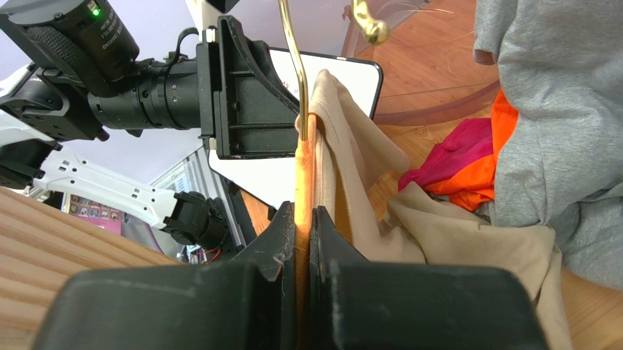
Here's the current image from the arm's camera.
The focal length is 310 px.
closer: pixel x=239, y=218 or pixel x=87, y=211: pixel x=239, y=218
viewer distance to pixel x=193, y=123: 0.26 metres
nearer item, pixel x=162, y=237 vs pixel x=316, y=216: pixel x=316, y=216
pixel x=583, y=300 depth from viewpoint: 0.37 metres
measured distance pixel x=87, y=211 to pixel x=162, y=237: 0.23 metres
